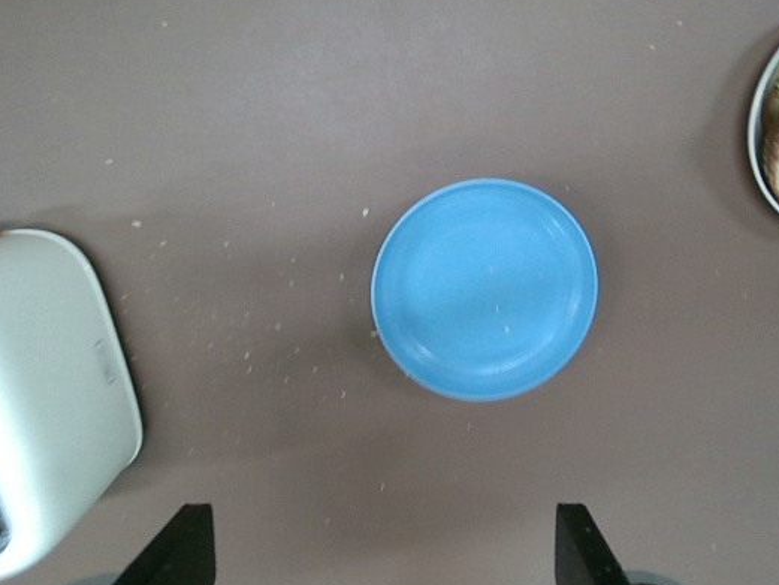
**lateral/vertical alignment correction for the blue plate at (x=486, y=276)
Answer in metres.**
0.066 metres to the right and 0.049 metres up

**Compute the distance along the gripper's forward axis from the finger tips to the white toaster. Answer in metres.**
~0.225 metres

**To get my fingers lined up with the white toaster, which way and how far do I move sideways, in metres?**
0.252 metres to the left

**Along the approach direction, how far must the gripper still advance to reach the blue plate, in metres?**
~0.363 metres

